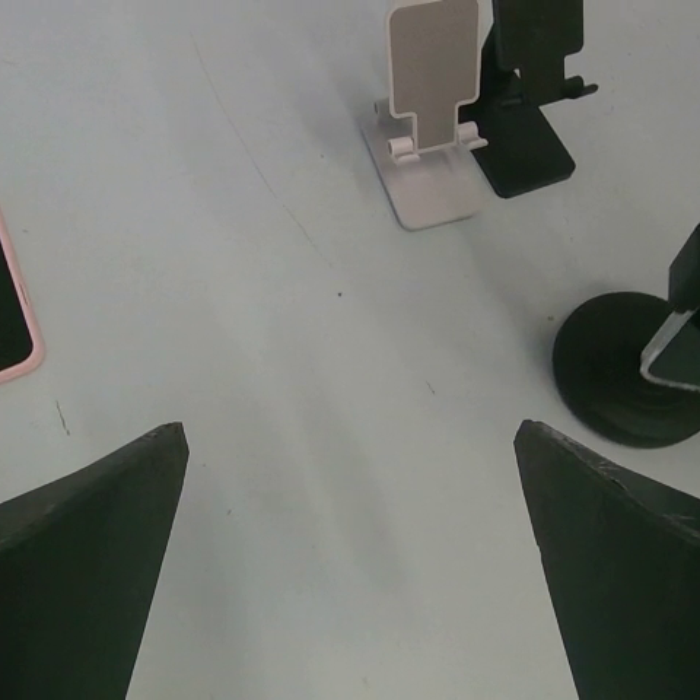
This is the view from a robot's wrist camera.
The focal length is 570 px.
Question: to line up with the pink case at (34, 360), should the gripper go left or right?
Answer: Left.

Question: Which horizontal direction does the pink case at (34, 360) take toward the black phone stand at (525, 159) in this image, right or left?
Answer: Right.

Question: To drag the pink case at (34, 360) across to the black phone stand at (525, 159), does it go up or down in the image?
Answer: Up.

